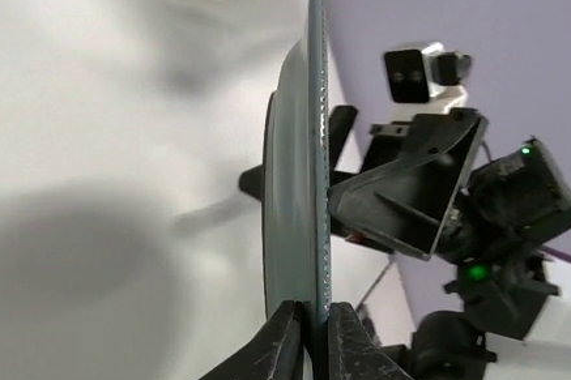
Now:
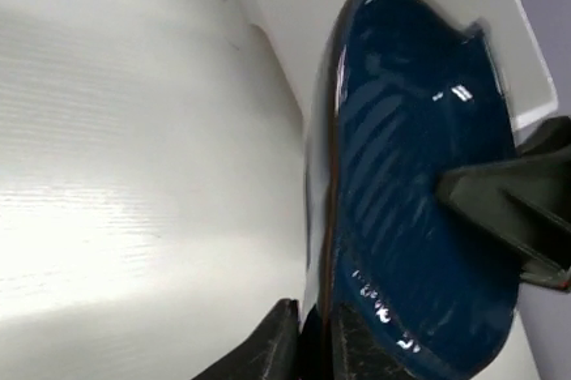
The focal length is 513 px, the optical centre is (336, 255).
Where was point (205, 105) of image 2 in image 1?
out of view
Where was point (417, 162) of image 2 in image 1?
moved
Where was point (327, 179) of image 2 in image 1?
moved
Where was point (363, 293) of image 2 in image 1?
moved
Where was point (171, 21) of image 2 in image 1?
out of view
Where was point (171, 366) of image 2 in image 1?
[9, 236]
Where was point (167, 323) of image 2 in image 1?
out of view
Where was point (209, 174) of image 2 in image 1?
out of view
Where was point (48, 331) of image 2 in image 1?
out of view
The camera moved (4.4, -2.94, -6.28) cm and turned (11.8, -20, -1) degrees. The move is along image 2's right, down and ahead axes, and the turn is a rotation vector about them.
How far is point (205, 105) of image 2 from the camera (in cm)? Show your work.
Same point in image 1: out of view, so can't triangulate
Depth ≈ 41.0 cm
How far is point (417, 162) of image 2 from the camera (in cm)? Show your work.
Same point in image 1: it moved, so can't triangulate
Depth ≈ 21.5 cm
